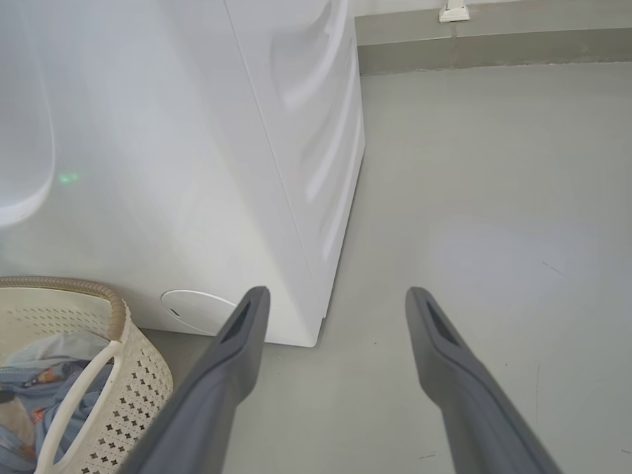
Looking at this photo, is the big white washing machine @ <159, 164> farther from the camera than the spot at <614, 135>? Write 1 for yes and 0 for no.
0

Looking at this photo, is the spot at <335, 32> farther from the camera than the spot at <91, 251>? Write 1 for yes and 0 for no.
1

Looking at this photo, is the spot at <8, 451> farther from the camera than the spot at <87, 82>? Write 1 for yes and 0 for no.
1

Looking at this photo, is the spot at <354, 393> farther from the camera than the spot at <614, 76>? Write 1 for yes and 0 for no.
0

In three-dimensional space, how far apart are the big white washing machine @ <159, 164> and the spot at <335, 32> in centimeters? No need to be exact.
28 cm

